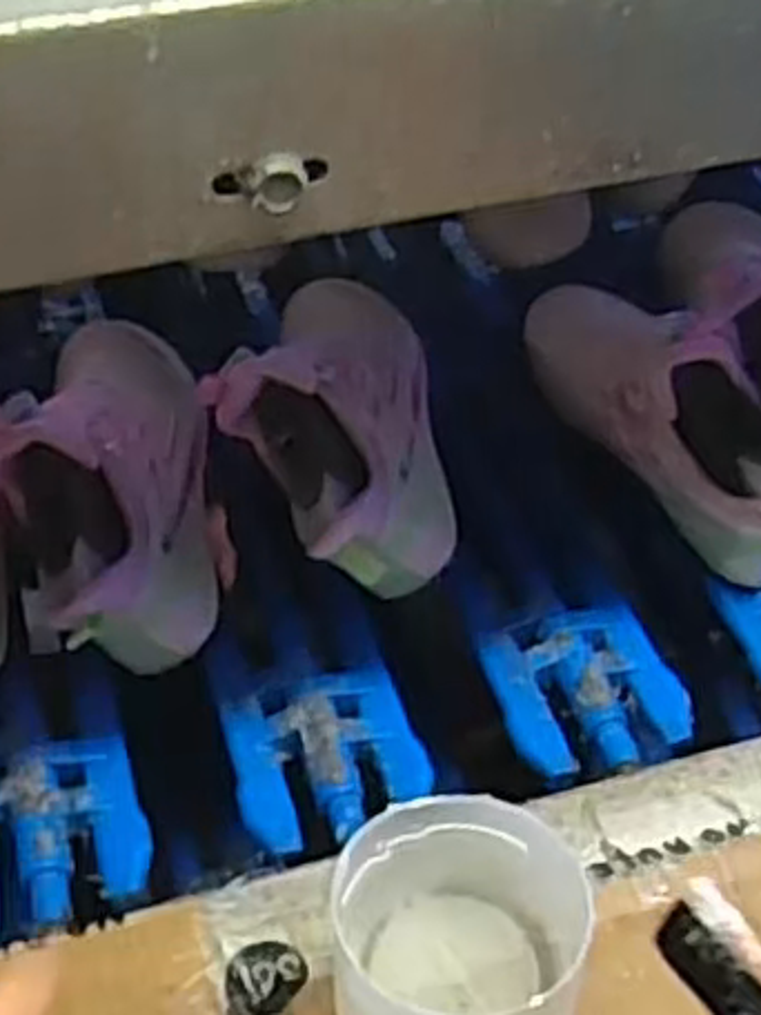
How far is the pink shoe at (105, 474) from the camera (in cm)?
74.4
